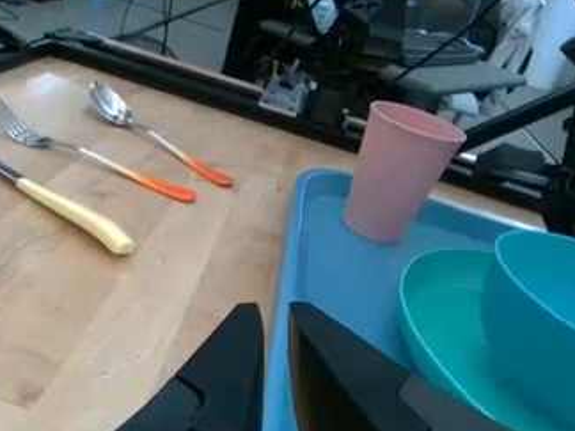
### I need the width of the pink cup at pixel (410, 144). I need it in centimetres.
My estimate is 6.9 cm.

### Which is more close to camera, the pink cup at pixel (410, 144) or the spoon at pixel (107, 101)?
Should be the pink cup.

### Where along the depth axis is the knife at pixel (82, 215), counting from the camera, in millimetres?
423 mm.

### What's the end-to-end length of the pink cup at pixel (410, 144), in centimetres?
It measures roughly 12.8 cm.

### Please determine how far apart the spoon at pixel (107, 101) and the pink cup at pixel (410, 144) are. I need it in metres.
Somewhere around 0.329 m.

